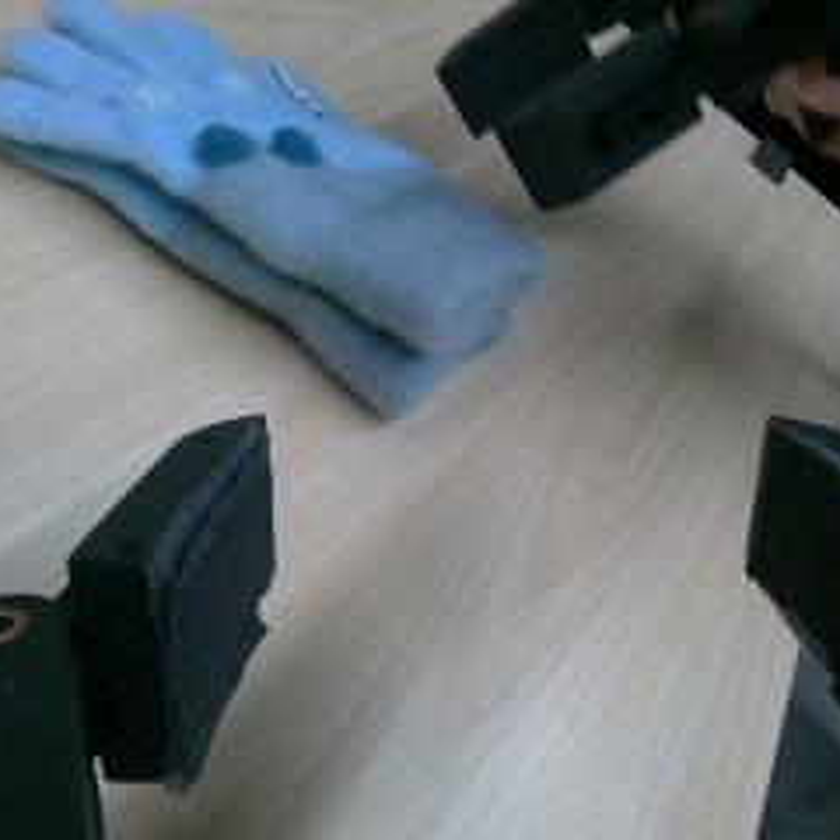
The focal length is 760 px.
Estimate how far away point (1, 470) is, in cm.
12.8
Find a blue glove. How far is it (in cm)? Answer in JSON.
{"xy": [120, 92], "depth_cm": 17.6}
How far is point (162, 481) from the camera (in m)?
0.078
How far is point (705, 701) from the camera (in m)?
0.170
